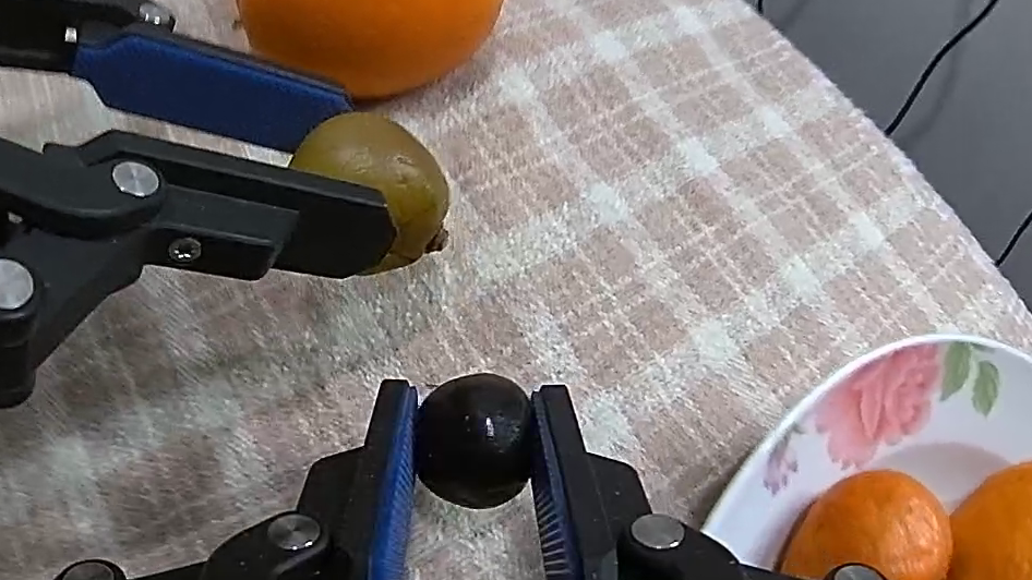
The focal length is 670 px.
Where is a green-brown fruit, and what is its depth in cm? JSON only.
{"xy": [360, 147], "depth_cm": 12.6}
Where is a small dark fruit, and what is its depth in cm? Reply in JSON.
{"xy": [475, 423], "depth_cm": 11.1}
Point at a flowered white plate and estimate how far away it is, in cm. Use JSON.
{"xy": [948, 409], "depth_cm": 13.6}
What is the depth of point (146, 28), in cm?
11.8
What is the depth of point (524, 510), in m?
0.143
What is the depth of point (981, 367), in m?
0.136
